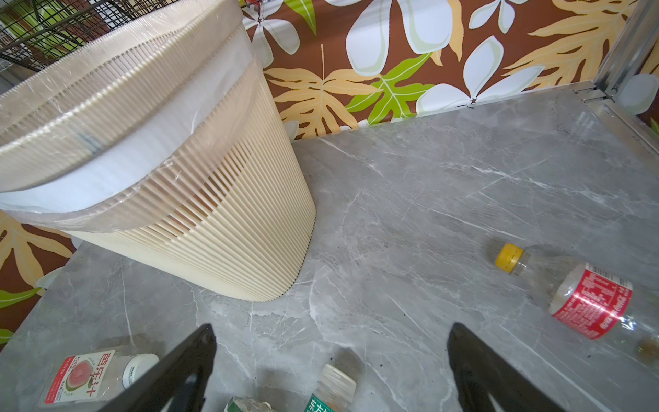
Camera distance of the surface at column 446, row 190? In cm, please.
37.9cm

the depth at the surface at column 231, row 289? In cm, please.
31.0cm

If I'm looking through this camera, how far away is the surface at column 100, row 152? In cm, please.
12.9cm

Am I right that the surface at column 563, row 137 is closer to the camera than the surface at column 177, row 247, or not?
no

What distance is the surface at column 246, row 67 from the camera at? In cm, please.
21.5cm

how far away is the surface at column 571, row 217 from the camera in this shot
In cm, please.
30.4cm

